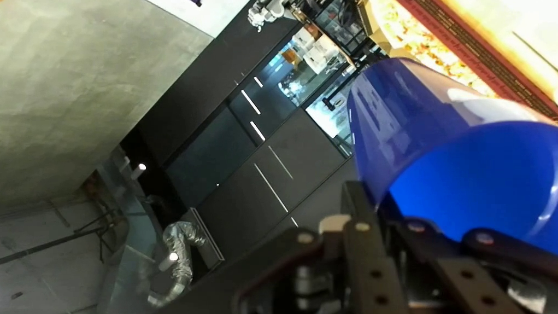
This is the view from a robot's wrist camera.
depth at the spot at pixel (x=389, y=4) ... 0.76 metres
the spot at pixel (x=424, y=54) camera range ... 0.84 metres
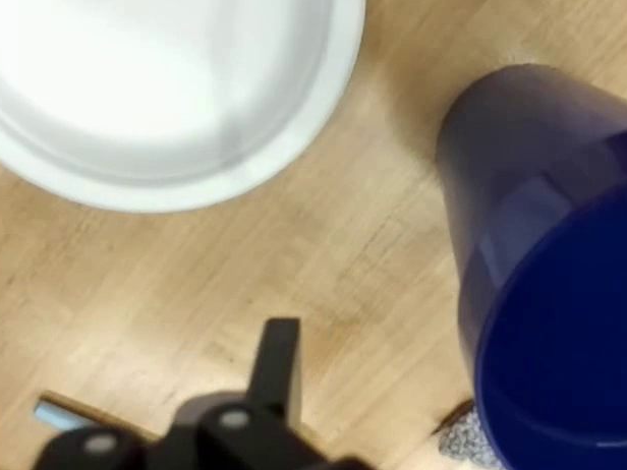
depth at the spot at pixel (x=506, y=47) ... 0.27 metres
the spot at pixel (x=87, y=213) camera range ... 0.30 metres
